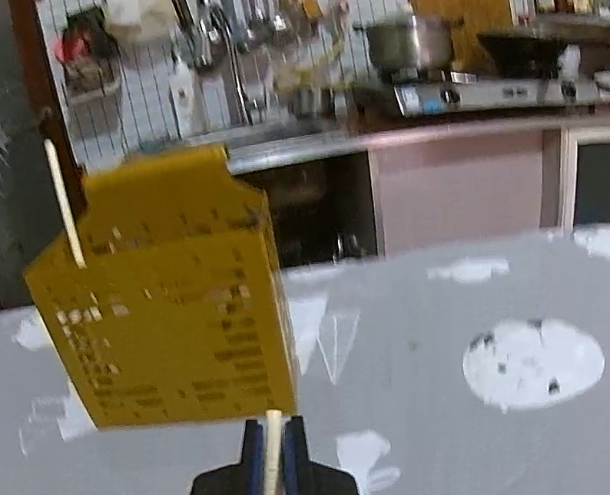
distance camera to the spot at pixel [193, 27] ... 131 centimetres.
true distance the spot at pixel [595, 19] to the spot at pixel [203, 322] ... 178 centimetres.
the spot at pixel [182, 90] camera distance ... 139 centimetres.
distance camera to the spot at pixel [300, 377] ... 33 centimetres.
